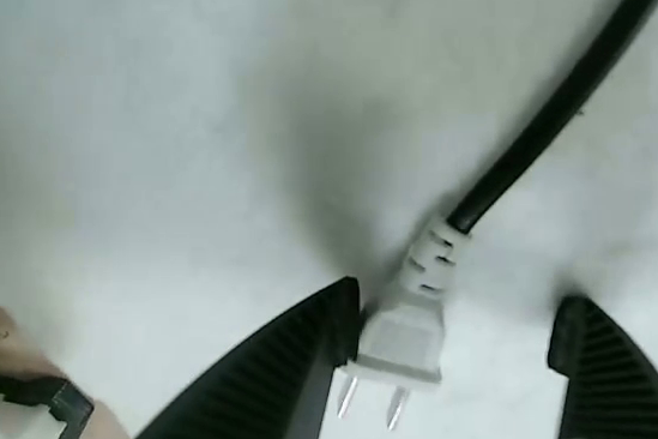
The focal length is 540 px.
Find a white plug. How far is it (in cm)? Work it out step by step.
Position in the image: (403, 331)
Opposite edges: (366, 308), (443, 337)
Size in pixels = √((443 - 366)² + (337 - 308)²) = 82 px
True size ≈ 2.1 cm
Depth = focal length · true size / size in pixels = 540 · 2.1 / 82 = 13.8 cm
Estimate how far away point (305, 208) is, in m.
0.13
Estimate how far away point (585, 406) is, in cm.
9.1
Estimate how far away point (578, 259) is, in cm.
12.4
